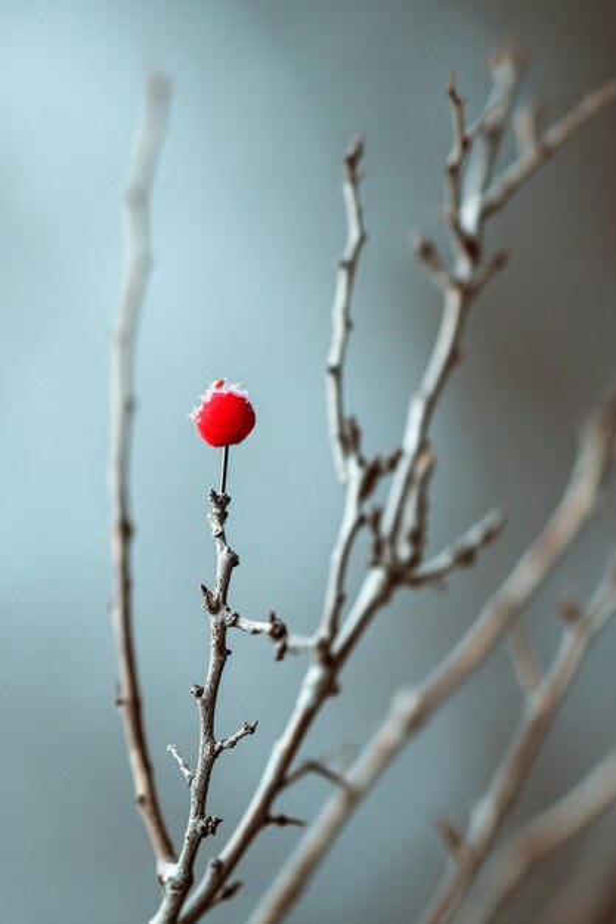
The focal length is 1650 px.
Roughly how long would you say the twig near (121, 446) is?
approximately 0.098 meters

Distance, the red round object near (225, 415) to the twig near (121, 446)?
approximately 0.029 meters

